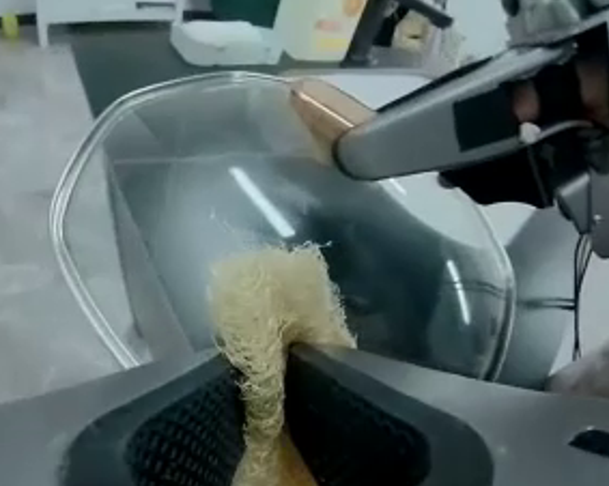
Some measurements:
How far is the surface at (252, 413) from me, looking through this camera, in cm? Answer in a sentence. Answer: Measured from the camera, the surface at (252, 413) is 10.5 centimeters away.
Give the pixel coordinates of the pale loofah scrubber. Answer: (267, 362)
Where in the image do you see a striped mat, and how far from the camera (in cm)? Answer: This image doesn't seem to have a striped mat in it.
